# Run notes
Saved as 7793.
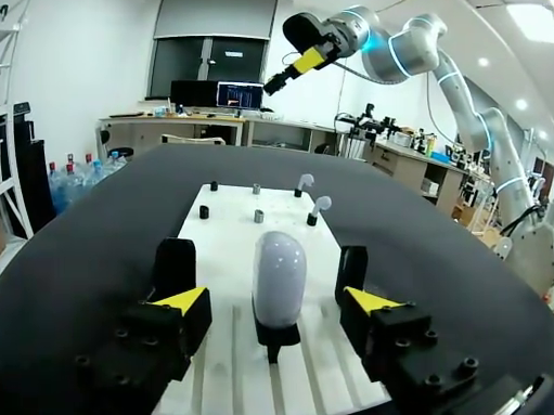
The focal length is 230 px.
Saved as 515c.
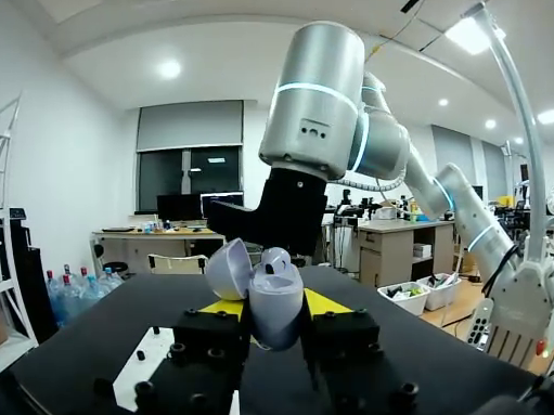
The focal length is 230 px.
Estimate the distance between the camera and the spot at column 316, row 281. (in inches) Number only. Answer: 24.1
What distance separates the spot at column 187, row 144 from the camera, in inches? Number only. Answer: 113.4
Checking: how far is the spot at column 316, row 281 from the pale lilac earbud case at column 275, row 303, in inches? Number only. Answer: 22.2
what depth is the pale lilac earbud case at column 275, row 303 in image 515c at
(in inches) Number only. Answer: 3.4
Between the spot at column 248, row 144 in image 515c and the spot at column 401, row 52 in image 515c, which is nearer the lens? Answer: spot at column 401, row 52 in image 515c
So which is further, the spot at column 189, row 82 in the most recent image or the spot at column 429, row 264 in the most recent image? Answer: spot at column 189, row 82 in the most recent image
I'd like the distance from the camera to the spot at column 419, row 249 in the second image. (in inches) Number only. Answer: 73.2
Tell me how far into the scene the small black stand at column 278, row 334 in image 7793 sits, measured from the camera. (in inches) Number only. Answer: 4.0
